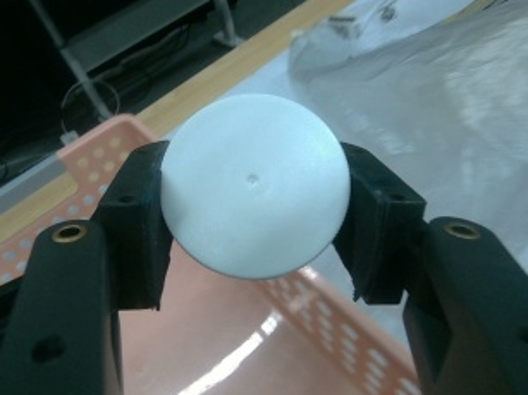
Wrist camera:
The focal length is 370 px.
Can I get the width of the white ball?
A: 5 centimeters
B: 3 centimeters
A
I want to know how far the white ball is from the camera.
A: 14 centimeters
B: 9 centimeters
B
